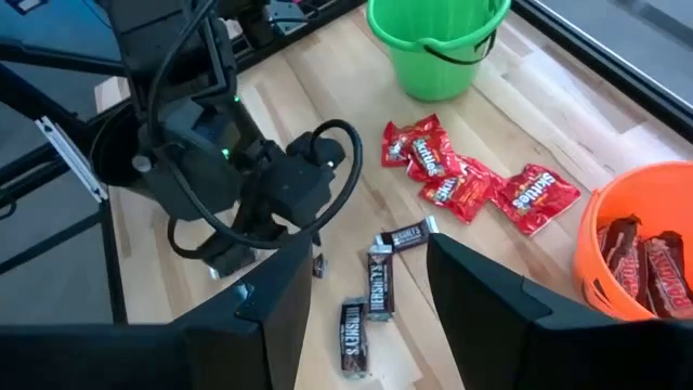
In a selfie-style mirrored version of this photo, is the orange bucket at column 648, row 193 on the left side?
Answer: yes
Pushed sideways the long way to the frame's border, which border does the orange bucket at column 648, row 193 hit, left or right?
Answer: left
